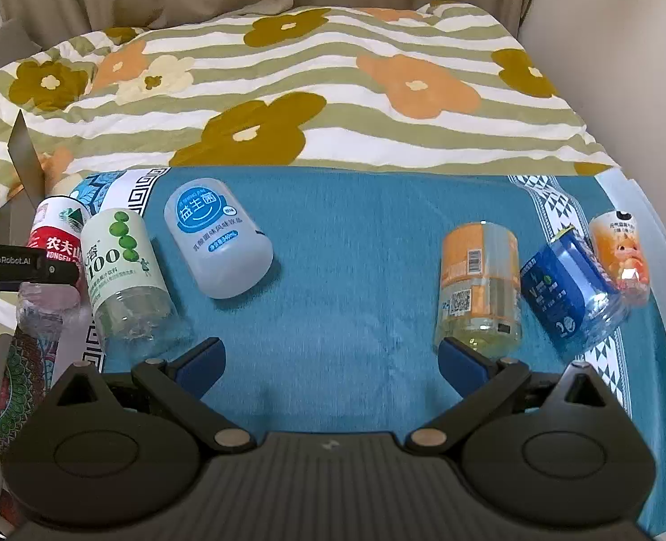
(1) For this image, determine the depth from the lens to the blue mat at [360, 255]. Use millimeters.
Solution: ~260 mm
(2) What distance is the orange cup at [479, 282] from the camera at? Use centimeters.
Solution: ~19 cm
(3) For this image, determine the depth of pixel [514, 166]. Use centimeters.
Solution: ~45 cm
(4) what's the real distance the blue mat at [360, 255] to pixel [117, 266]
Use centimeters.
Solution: ~18 cm
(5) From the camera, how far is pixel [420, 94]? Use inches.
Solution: ~25 in
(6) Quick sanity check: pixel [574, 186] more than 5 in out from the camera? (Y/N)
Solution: Y
